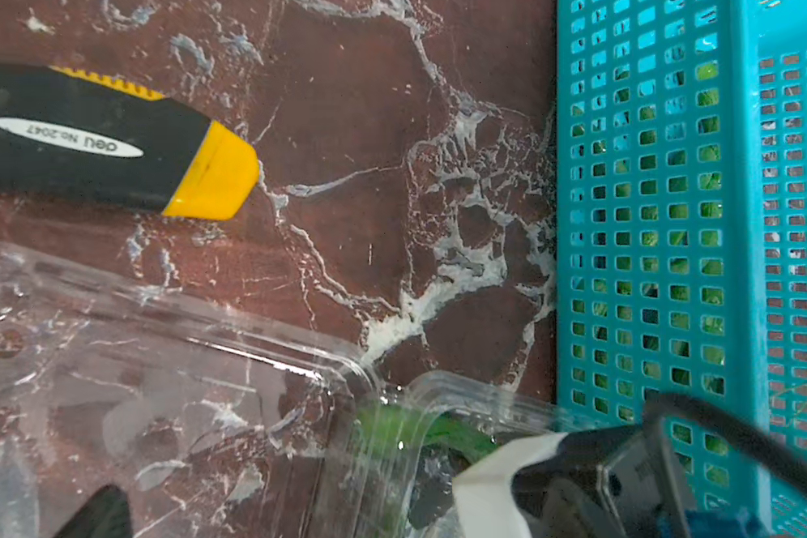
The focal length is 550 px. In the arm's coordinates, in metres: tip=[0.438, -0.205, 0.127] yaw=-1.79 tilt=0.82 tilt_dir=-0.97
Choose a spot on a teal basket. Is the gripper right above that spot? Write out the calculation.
Teal basket: at (743, 180)
Spot straight below the gripper: (149, 387)
Offset right in the picture: about 0.186 m
Offset up in the picture: about 0.066 m
Picture right, in the arm's axes = (cos(yaw), sin(yaw)) = (cos(-1.79), sin(-1.79)) = (-0.217, -0.976)
Picture up, in the arm's axes = (-sin(yaw), cos(yaw)) = (0.976, -0.217)
Move = offset right * picture right + offset up * picture up = 0.186 * (-0.217, -0.976) + 0.066 * (0.976, -0.217) = (0.024, -0.196) m
Target = tip + move = (0.438, -0.205) + (0.024, -0.196) = (0.462, -0.401) m
Length of the move = sqrt(0.024^2 + (-0.196)^2) = 0.197 m
Lined up (within 0.02 m)? 0.197 >= 0.02, so no
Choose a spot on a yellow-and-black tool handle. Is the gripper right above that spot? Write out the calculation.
Yellow-and-black tool handle: at (78, 135)
Spot straight below the gripper: (149, 387)
Offset right in the picture: about -0.027 m
Offset up in the picture: about 0.073 m
Picture right, in the arm's axes = (cos(yaw), sin(yaw)) = (cos(-1.79), sin(-1.79)) = (-0.217, -0.976)
Picture up, in the arm's axes = (-sin(yaw), cos(yaw)) = (0.976, -0.217)
Move = offset right * picture right + offset up * picture up = -0.027 * (-0.217, -0.976) + 0.073 * (0.976, -0.217) = (0.077, 0.011) m
Target = tip + move = (0.438, -0.205) + (0.077, 0.011) = (0.515, -0.194) m
Length of the move = sqrt(0.077^2 + 0.011^2) = 0.078 m
Lined up (within 0.02 m)? 0.078 >= 0.02, so no
